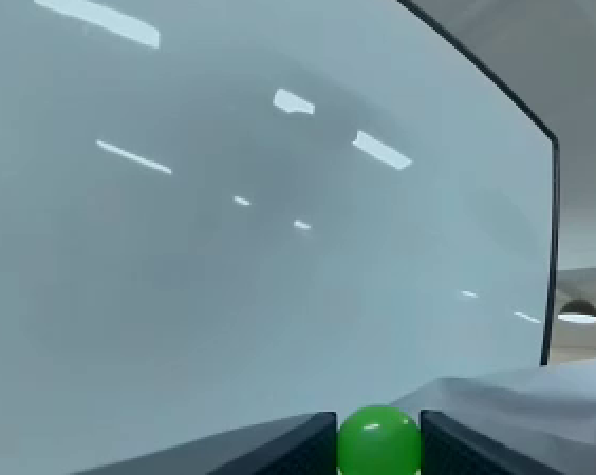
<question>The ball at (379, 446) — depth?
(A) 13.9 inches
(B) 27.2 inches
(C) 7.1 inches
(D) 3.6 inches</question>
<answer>D</answer>
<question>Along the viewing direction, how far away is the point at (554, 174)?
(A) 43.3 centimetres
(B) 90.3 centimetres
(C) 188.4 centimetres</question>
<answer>A</answer>
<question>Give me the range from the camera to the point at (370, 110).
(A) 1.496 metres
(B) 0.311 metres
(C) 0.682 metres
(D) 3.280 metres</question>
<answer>B</answer>
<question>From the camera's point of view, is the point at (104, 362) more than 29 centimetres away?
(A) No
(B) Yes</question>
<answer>A</answer>
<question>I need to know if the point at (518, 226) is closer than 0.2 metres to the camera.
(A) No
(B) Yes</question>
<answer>A</answer>
